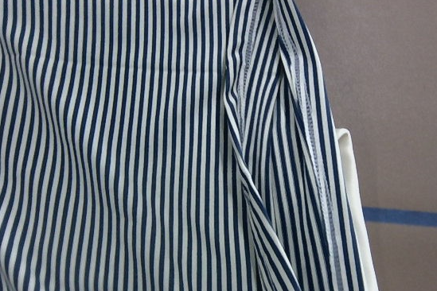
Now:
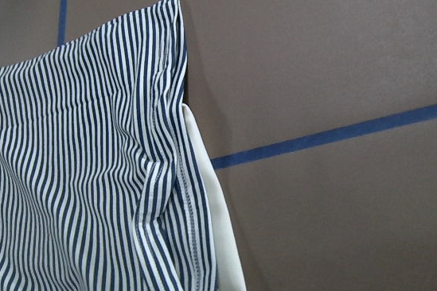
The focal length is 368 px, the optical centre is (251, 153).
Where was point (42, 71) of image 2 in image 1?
[132, 4]
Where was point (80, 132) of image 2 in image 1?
[177, 112]
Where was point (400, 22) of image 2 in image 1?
out of view
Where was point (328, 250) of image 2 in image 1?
out of view
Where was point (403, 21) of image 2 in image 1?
out of view
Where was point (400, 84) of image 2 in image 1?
out of view
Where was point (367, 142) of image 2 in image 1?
out of view
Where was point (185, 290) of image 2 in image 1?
out of view
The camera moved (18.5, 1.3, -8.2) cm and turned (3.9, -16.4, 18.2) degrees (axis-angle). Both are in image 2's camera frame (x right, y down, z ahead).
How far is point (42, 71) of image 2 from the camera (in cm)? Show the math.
Same point in image 1: (132, 4)
Lens distortion: small
Without the rotation = (132, 4) rotated by (-3.9, 16.4, -18.2) degrees = (208, 65)
Parallax in x = 208 − 42 = 166 px
Pixels from centre = 208 − 251 = -43 px
Depth = (focal length × move right − pixels from centre × move ahead) / parallax = (368 × 18.5 − (-43) × (-8.2)) / 166 = (6808 − 352.6) / 166 = 6455.4 / 166 = 38.9 cm
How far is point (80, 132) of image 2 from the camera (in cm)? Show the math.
Same point in image 1: (177, 112)
Lens distortion: small
Without the rotation = (177, 112) rotated by (-3.9, 16.4, -18.2) degrees = (277, 146)
Parallax in x = 277 − 80 = 197 px
Pixels from centre = 277 − 251 = 26 px
Depth = (focal length × move right − pixels from centre × move ahead) / parallax = (368 × 18.5 − 26 × (-8.2)) / 197 = (6808 − (-213.2)) / 197 = 7021.2 / 197 = 35.6 cm
